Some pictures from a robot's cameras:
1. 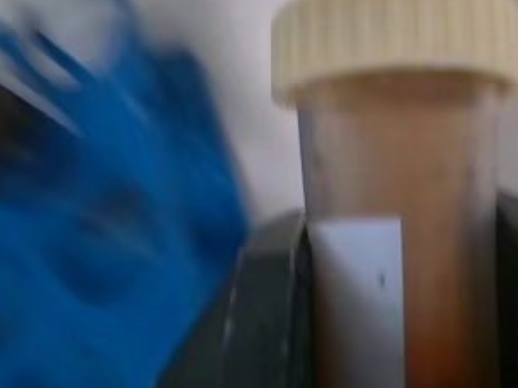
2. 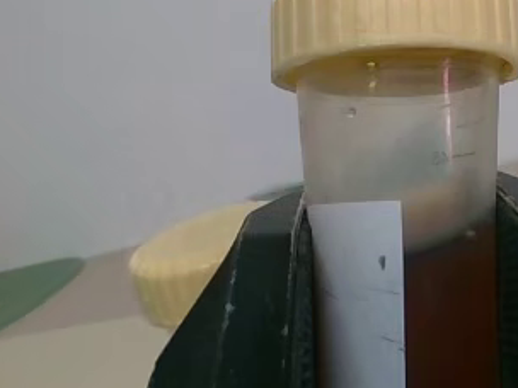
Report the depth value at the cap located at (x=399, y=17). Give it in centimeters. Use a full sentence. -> The camera sees the cap located at (x=399, y=17) at a depth of 7.3 cm.
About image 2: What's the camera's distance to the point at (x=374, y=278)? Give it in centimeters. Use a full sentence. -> Seen from the camera, the point at (x=374, y=278) lies at a depth of 7.7 cm.
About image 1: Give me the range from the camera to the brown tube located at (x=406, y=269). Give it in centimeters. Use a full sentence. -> The brown tube located at (x=406, y=269) lies at roughly 7.6 cm from the camera.
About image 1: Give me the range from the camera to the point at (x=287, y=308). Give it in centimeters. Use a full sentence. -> The distance between the lens and the point at (x=287, y=308) is 6.9 cm.
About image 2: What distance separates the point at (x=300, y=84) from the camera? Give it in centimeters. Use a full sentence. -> In camera coordinates, the point at (x=300, y=84) has a depth of 8.5 cm.
